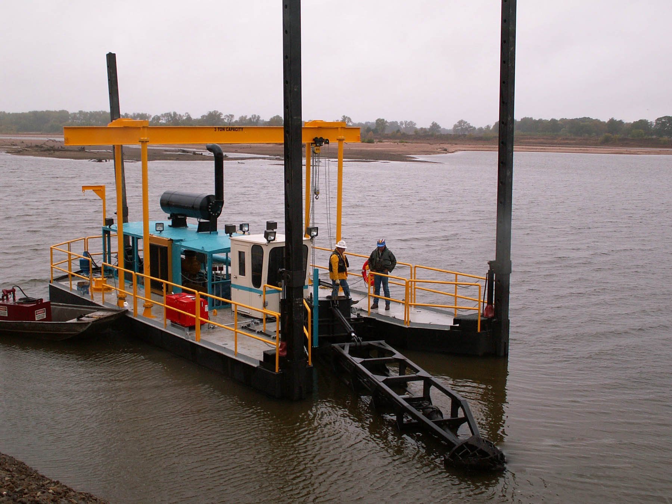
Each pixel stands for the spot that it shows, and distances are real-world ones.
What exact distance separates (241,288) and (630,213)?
3670cm

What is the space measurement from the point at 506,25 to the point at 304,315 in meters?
6.56

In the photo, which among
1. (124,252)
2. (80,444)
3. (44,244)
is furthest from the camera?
(44,244)

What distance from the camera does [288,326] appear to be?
35.6ft

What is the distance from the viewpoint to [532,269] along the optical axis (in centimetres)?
2469

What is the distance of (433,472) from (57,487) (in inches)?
186

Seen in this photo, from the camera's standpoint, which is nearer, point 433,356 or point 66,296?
point 433,356

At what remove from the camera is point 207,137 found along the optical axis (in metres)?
13.4

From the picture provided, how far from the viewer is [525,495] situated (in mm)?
9008

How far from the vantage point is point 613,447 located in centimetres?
1057

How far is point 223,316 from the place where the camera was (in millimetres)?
13883

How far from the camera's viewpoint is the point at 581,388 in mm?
13008

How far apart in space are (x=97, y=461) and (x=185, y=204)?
24.2ft

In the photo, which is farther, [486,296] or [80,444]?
[486,296]

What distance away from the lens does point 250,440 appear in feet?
33.9

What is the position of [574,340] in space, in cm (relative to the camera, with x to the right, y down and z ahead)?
(554, 206, 1614)

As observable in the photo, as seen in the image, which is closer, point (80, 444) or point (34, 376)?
point (80, 444)

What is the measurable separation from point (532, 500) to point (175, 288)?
9059mm

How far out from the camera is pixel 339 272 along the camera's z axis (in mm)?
13445

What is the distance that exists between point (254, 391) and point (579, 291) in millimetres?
13201

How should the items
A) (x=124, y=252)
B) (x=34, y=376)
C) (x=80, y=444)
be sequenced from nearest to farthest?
(x=80, y=444), (x=34, y=376), (x=124, y=252)

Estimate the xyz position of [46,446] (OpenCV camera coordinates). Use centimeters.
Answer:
(-421, 283, 1007)

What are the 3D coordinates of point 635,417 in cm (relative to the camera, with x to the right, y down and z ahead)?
(511, 283, 1184)
